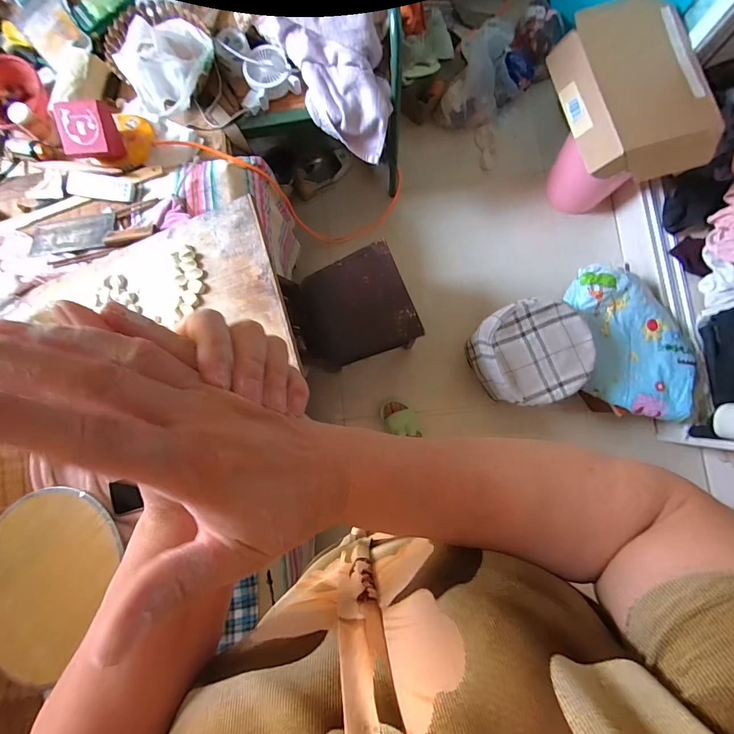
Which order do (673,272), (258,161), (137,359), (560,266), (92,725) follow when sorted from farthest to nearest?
(560,266)
(673,272)
(258,161)
(92,725)
(137,359)

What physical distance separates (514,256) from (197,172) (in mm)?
1075

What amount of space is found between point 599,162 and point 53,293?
4.436ft

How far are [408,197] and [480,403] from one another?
2.584ft

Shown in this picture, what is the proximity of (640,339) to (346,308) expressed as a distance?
833 millimetres

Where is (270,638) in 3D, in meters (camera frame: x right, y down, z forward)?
(-0.058, 0.162, 0.216)

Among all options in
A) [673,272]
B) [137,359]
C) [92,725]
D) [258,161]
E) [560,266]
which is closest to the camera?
[137,359]

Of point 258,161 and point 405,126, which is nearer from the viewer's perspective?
point 258,161

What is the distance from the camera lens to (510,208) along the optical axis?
1330mm

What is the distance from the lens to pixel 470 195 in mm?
1339

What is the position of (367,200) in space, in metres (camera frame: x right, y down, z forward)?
(0.001, -0.617, 1.346)

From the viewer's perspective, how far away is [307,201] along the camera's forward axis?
133.0 centimetres

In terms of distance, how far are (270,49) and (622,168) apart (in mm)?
955

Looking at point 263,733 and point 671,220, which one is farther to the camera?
point 671,220

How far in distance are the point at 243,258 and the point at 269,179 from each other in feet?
1.293

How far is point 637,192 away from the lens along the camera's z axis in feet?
3.741

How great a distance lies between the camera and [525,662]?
147mm

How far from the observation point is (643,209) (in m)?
1.126

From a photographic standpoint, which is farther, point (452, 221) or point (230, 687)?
point (452, 221)

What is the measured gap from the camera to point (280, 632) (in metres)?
0.220

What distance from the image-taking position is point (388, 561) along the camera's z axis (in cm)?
25.3

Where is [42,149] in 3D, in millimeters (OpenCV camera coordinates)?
(-838, -563, 937)

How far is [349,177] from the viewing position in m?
1.354
